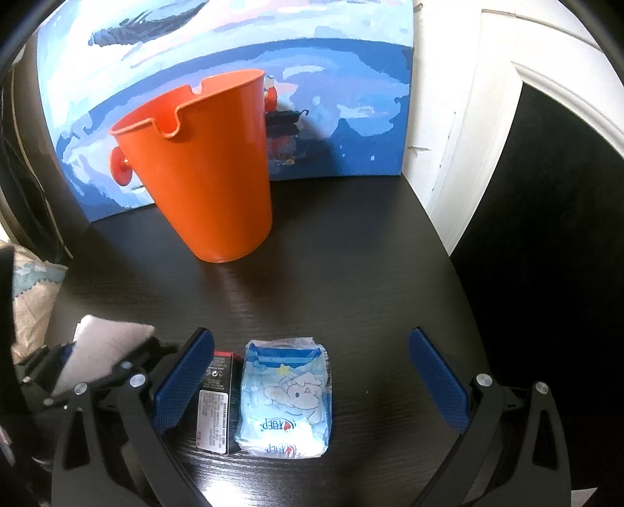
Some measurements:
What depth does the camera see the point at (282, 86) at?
190 mm.
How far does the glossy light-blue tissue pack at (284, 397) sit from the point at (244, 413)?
28 mm.
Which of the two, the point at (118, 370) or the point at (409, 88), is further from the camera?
The point at (409, 88).
